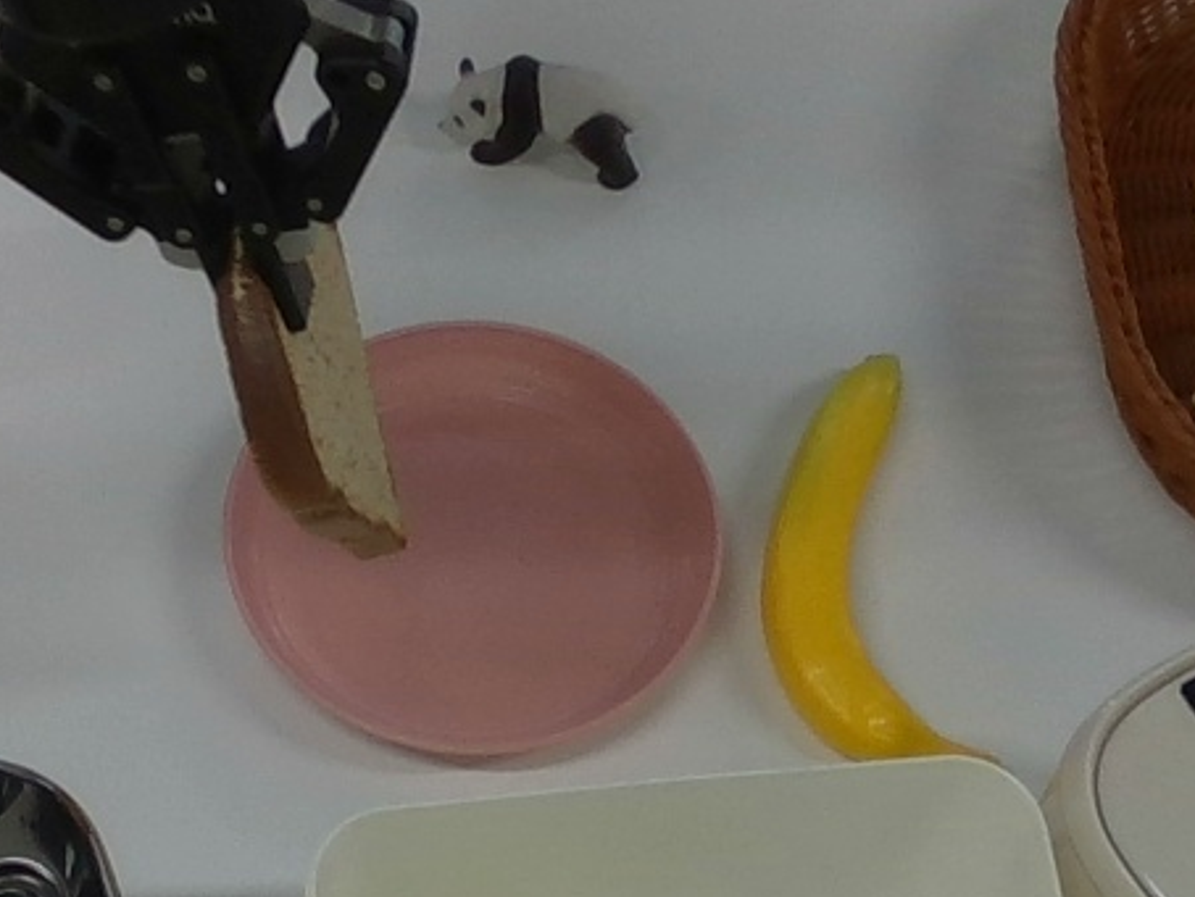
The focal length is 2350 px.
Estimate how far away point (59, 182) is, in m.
0.643
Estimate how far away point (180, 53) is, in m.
0.598
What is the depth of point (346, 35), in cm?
59.9
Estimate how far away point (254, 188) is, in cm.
63.7
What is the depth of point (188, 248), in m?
0.667
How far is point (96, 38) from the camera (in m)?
0.567
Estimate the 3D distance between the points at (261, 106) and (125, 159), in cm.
4.1
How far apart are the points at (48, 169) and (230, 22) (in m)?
0.077
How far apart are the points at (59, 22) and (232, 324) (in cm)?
13.4
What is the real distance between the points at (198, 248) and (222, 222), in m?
0.014
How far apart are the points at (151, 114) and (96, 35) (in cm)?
5.4
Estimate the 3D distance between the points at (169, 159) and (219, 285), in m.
0.047
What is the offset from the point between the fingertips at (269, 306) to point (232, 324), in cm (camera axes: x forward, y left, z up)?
-0.8, 1.0, -0.7
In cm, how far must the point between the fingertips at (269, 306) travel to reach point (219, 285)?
2.5
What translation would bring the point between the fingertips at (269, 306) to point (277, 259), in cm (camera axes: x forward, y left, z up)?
-2.8, -0.4, 0.8
